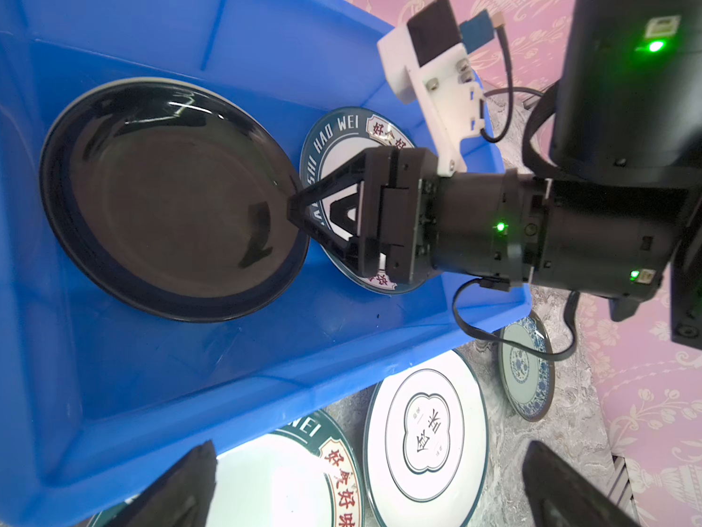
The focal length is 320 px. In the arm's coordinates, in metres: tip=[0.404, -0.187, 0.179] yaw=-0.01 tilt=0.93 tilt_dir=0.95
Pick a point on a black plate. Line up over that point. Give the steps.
Black plate: pixel (164, 200)
Where the gripper would land: (274, 427)
Error right in the picture ≈ -0.051 m
Error up in the picture ≈ 0.122 m
Picture right, in the arm's axes = (cos(yaw), sin(yaw)) = (cos(-0.01), sin(-0.01)) = (1.000, -0.010)
Picture up, in the arm's axes = (-sin(yaw), cos(yaw)) = (0.010, 1.000)
Move = error right · picture right + error up · picture up = -0.051 · (1.000, -0.010) + 0.122 · (0.010, 1.000) = (-0.050, 0.123) m
New position = tip + move = (0.404, -0.187) + (-0.050, 0.123) = (0.354, -0.064) m
Distance to move = √((-0.050)² + 0.123²) = 0.133 m
Lined up already (within 0.02 m)? 0.133 ≥ 0.02, so no
